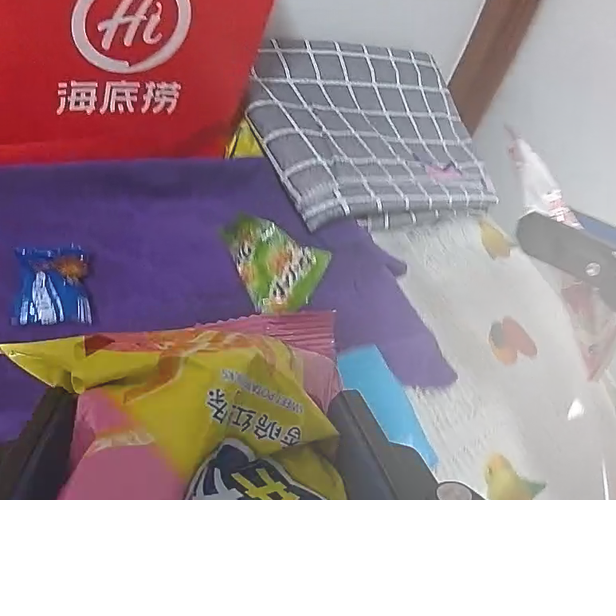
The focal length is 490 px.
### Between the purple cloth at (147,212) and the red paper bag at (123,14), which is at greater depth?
the purple cloth

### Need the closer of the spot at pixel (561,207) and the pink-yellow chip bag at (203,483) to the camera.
the pink-yellow chip bag at (203,483)

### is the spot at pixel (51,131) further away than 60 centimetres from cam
no

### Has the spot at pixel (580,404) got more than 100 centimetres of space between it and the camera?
no

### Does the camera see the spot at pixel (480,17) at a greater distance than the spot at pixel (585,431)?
yes

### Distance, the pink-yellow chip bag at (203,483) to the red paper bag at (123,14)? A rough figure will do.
around 31 centimetres

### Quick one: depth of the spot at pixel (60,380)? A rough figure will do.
around 9 centimetres

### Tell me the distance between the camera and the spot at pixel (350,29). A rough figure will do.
around 58 centimetres

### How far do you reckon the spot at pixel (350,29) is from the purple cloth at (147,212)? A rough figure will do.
around 37 centimetres

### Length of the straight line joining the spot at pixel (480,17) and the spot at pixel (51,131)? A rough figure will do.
around 66 centimetres

